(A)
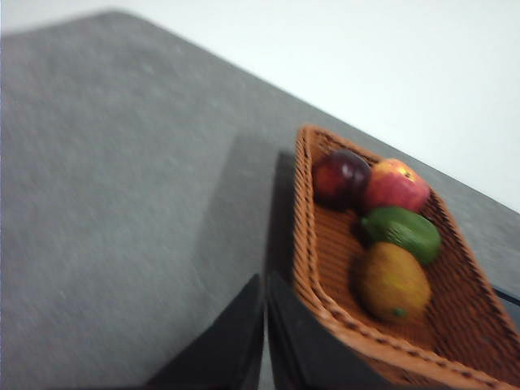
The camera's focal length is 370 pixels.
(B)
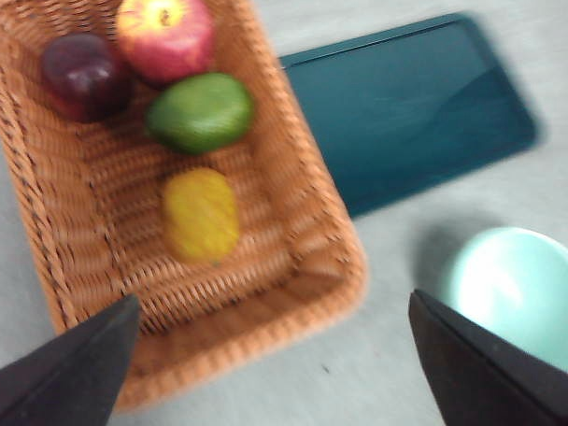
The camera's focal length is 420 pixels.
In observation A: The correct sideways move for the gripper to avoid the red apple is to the left.
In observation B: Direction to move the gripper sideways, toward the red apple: left.
